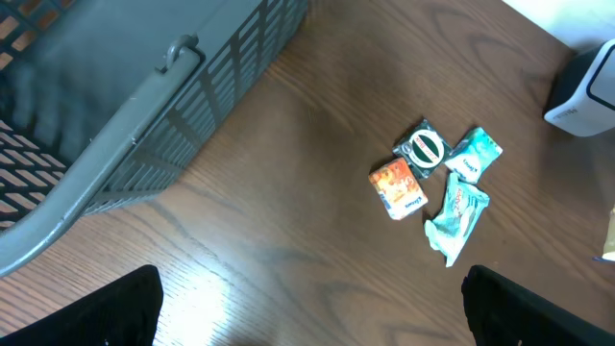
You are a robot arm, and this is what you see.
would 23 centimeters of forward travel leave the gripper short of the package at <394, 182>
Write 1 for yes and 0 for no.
1
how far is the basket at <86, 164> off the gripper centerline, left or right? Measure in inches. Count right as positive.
-4.1
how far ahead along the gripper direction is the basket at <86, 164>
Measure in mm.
60
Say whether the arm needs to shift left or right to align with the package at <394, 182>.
right
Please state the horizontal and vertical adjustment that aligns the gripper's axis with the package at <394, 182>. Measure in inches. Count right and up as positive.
4.6, -5.0
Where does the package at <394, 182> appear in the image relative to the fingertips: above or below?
above
